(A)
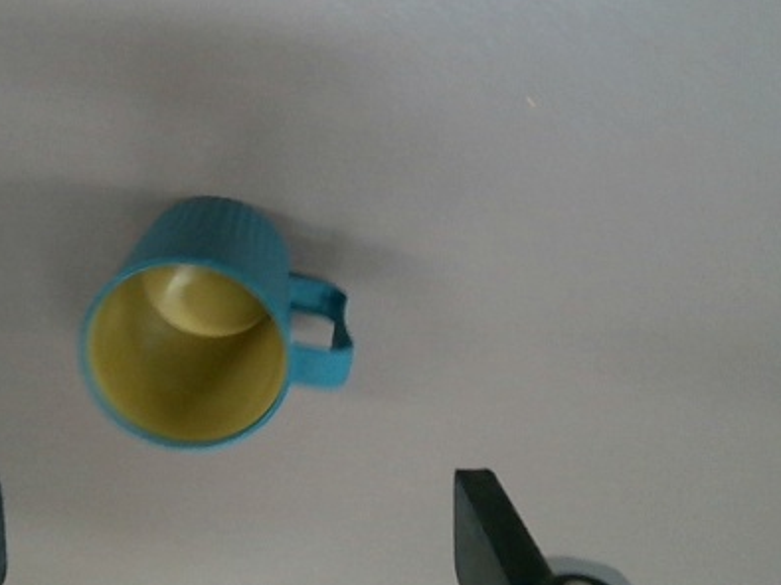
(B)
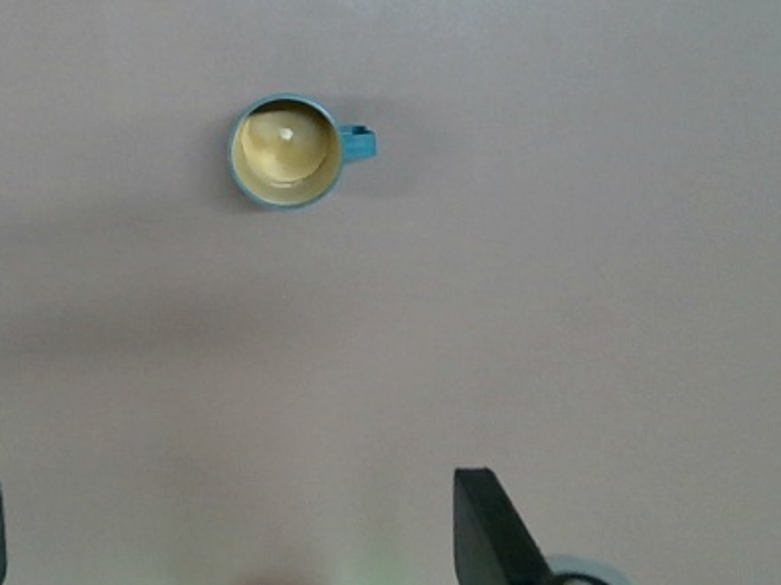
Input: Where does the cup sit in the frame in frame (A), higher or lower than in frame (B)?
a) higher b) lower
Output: b
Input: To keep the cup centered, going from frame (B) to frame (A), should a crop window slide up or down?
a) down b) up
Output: a
